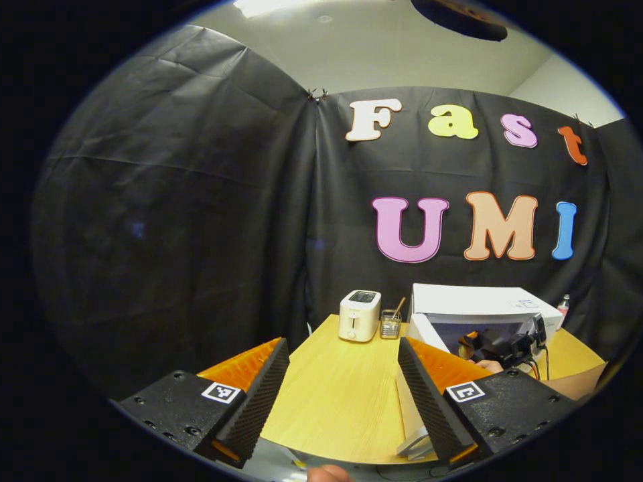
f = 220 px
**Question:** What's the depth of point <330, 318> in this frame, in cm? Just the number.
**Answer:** 82.5

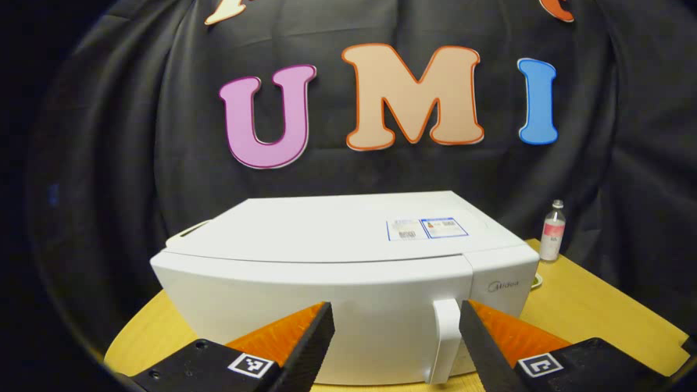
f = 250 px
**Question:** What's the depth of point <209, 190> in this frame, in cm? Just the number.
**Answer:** 66.4

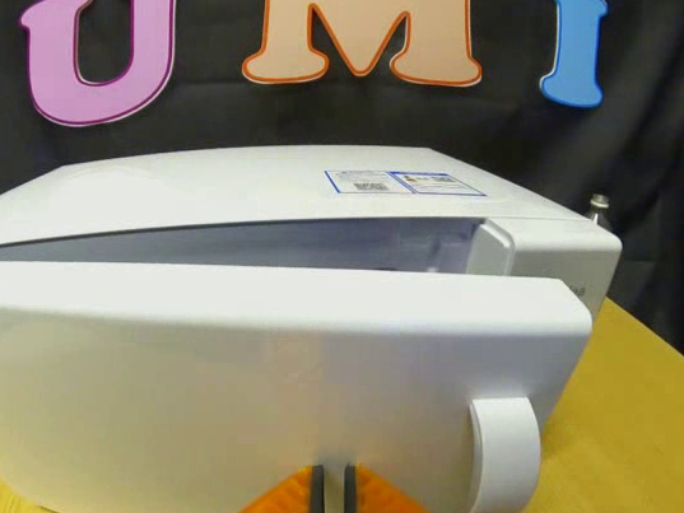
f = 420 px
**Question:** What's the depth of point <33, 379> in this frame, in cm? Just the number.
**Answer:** 11.6

